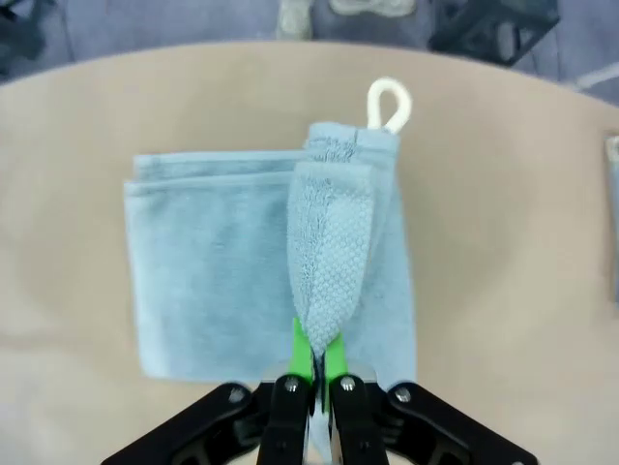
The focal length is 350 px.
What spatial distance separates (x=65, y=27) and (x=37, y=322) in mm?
1430

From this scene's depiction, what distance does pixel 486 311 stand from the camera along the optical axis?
273mm

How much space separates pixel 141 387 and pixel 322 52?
32.3 centimetres

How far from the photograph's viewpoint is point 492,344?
277 millimetres

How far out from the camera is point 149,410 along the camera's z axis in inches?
10.93

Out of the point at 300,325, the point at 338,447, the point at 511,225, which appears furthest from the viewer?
the point at 511,225

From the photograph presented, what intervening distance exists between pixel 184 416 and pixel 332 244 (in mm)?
76

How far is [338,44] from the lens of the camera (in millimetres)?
244

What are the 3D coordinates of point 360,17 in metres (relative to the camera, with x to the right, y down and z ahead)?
(0.172, -0.769, 1.042)

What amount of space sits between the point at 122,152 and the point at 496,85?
1.031 ft

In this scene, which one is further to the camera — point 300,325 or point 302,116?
point 302,116

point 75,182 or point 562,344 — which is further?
point 562,344

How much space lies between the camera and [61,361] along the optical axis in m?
0.269

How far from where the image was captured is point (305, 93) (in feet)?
0.810

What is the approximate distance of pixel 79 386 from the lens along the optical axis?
0.273 m

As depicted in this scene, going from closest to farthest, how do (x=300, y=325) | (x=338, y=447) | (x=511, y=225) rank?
(x=338, y=447) → (x=300, y=325) → (x=511, y=225)

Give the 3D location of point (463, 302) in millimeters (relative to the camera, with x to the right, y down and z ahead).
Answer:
(127, 52, 271)

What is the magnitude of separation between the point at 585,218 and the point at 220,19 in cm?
122.0

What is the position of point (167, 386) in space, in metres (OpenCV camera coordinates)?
(-0.126, 0.128, 0.274)

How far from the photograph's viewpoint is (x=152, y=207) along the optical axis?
0.252 metres

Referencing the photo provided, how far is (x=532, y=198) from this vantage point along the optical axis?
10.31 inches

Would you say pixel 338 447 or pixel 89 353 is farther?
pixel 89 353

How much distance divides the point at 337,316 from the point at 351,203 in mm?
41
